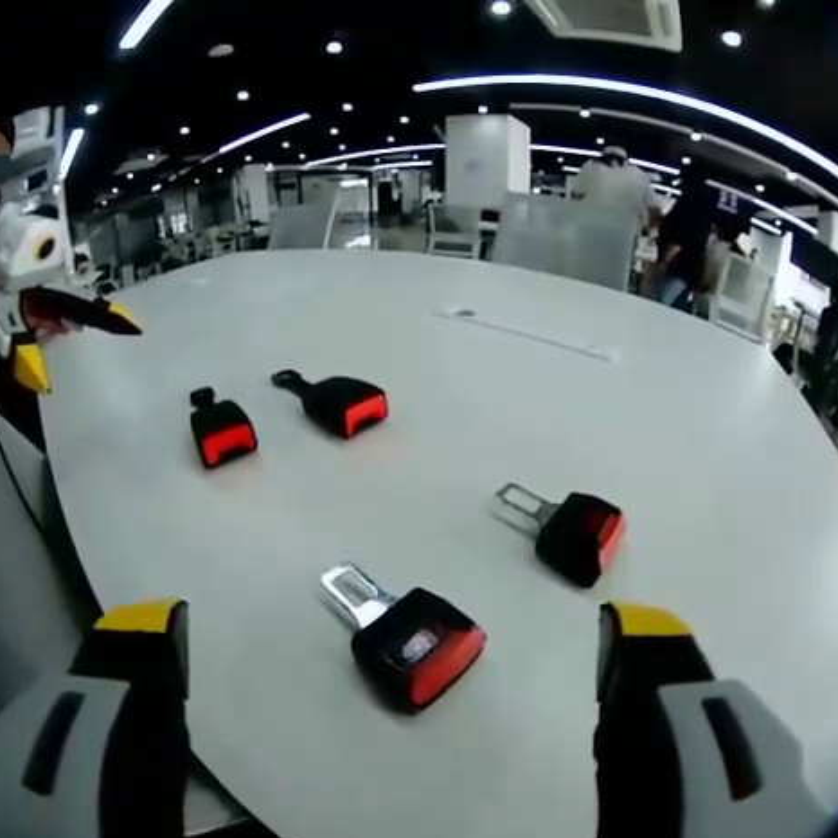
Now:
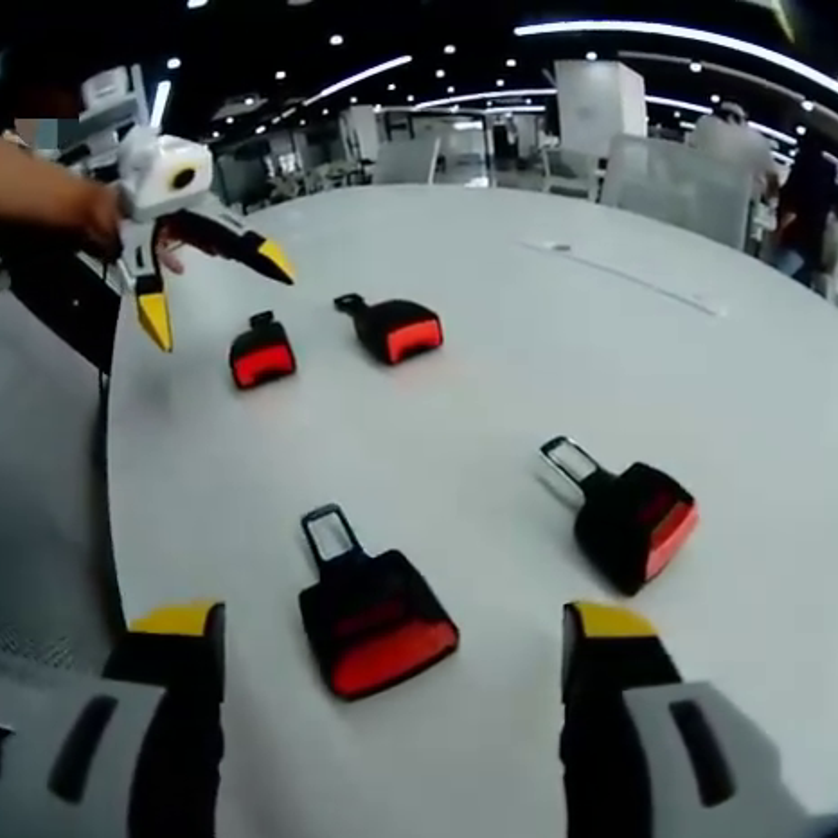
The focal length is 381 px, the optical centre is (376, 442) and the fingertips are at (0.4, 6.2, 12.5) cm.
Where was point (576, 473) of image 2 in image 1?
[528, 508]
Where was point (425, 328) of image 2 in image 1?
[374, 403]
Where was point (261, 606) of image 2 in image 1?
[305, 658]
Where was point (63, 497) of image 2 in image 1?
[24, 576]
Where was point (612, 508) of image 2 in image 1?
[562, 529]
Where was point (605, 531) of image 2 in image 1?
[560, 546]
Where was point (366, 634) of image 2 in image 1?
[417, 655]
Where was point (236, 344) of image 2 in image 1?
[195, 425]
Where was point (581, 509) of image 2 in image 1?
[538, 534]
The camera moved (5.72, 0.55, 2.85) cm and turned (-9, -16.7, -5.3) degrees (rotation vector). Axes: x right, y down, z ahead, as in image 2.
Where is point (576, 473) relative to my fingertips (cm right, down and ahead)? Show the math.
Match in image 1: (528, 508)
Lens distortion: too large to triangulate
Depth ≈ 17.2 cm
Right of the camera ≈ 10.0 cm
Down from the camera ≈ 1.6 cm
Offset = (right, down, depth) - fingertips = (10.0, 1.6, 17.2) - (0.4, 6.2, 12.5) = (9.6, -4.6, 4.7) cm
Between the fingers? no
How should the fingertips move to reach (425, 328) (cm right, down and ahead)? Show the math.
Match in image 1: (374, 403)
Lens distortion: small
Without the rotation = (374, 403) rotated by (9, 16.7, 5.3) degrees = (497, 343)
Shift in x = 497 - 425 = 72 px
Pixels from centre = 497 - 376 = 121 px
Depth = (focal length · move right - pixels from centre · move ahead) / shift = (381 · 5.72 - 121 · 2.85) / 72 = (2179.32 - 344.85) / 72 = 1834.47 / 72 = 25.5 cm
Right of the camera ≈ 3.4 cm
Down from the camera ≈ -8.0 cm
Offset = (right, down, depth) - fingertips = (3.4, -8.0, 25.5) - (0.4, 6.2, 12.5) = (3.0, -14.2, 13.0) cm
Between the fingers? no
